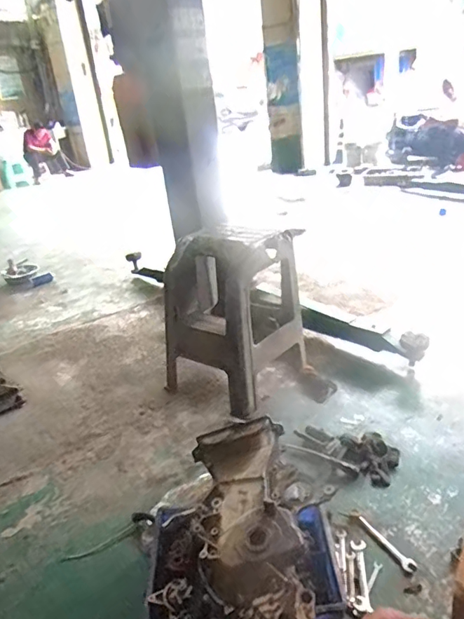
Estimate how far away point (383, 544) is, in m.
1.243
